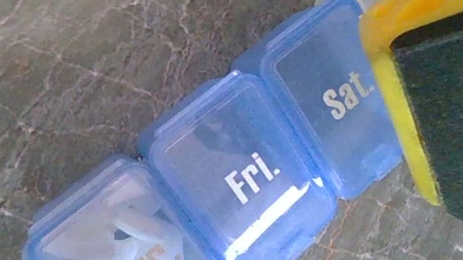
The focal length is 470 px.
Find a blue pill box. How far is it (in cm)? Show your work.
Pixel: (312, 64)
Endpoints: (284, 23), (399, 162)
Apparent size = sqrt((399 - 284)**2 + (162 - 23)**2) = 180 px
True size ~ 4.0 cm
Distance = focal length * true size / apparent size = 470 * 4.0 / 180 = 10.4 cm
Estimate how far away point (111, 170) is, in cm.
9.0
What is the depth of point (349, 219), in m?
0.132
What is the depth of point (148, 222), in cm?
9.1
